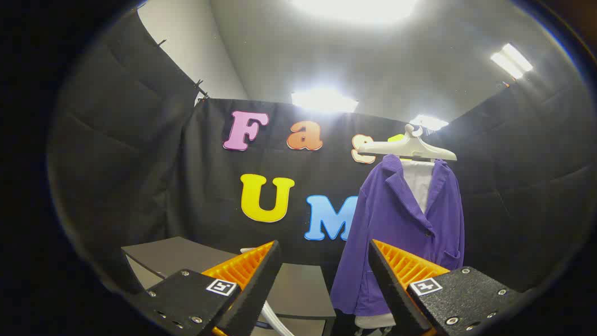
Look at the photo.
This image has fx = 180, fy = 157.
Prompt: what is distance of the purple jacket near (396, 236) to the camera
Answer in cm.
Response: Somewhere near 41.6 centimetres.

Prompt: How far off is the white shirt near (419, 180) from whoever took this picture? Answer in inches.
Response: The white shirt near (419, 180) sits about 18.6 inches away.

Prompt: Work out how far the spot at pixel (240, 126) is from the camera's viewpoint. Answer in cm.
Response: That's 114.0 centimetres.

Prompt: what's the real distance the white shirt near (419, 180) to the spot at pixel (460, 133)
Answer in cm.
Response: Just about 83.6 centimetres.

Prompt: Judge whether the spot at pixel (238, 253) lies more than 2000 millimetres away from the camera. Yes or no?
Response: No

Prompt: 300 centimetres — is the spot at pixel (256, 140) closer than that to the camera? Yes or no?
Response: Yes

